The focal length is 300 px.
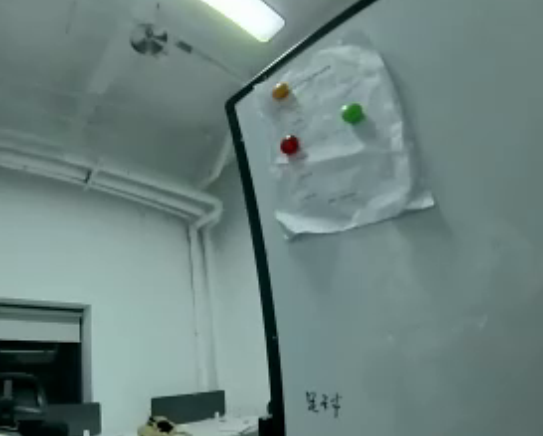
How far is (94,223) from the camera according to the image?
7.451 ft

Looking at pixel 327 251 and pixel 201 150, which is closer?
pixel 327 251

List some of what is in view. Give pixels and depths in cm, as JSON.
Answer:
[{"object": "paper sheet", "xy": [347, 136], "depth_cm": 44.7}]

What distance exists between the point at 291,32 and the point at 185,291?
241.9 cm

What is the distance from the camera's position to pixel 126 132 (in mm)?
2731

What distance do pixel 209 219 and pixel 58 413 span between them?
2251 millimetres

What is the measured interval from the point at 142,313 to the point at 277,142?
2259 mm

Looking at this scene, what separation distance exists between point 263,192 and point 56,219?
7.300ft

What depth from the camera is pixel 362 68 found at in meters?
0.46

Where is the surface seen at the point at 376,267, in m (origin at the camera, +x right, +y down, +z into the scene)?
(0.127, 0.055, 0.378)

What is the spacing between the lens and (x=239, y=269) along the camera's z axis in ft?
9.62

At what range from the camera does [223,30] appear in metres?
2.29

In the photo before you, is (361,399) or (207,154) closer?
(361,399)

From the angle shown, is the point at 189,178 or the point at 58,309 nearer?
the point at 58,309

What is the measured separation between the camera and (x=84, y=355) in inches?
69.79

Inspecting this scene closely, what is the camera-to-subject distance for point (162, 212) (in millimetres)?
2946

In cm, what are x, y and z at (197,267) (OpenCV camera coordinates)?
(-71.8, 48.7, 296.2)

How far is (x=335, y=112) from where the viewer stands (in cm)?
46.7
